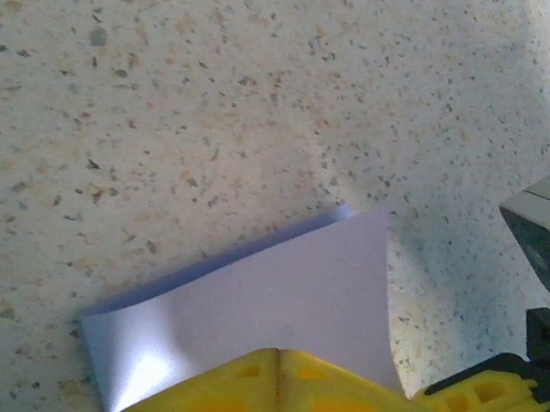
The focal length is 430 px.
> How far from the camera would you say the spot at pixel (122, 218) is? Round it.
approximately 11 cm
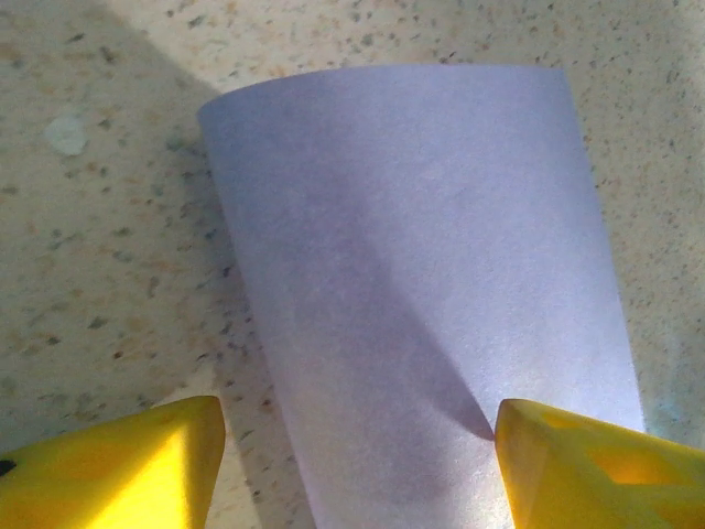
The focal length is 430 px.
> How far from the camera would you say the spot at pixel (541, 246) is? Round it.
approximately 10 cm
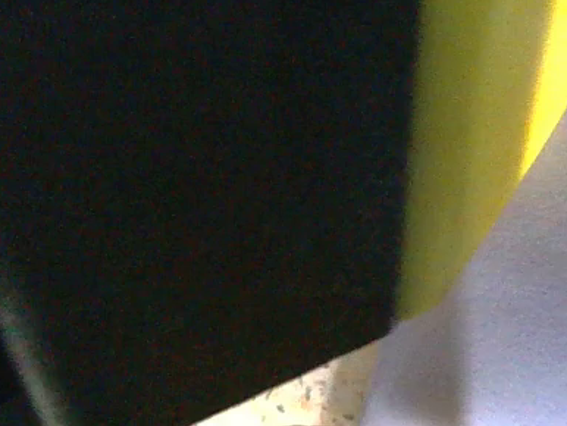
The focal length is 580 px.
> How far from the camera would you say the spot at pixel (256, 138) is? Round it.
approximately 4 cm
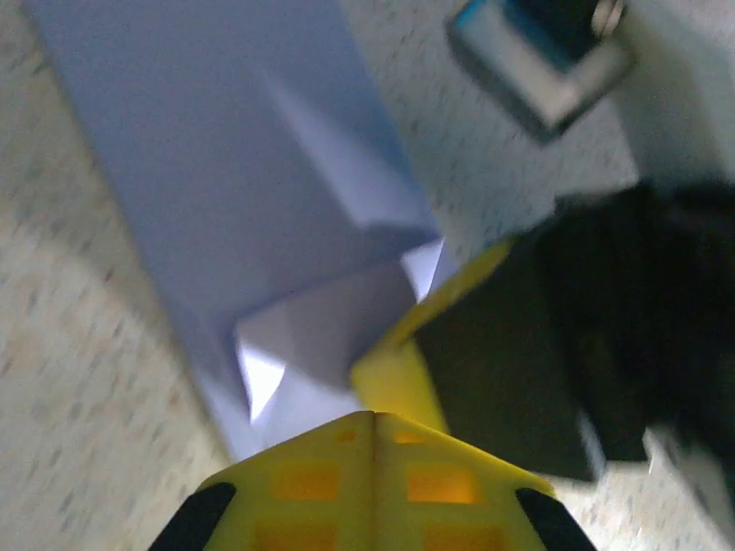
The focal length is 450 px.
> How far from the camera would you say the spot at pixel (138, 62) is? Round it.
approximately 13 cm
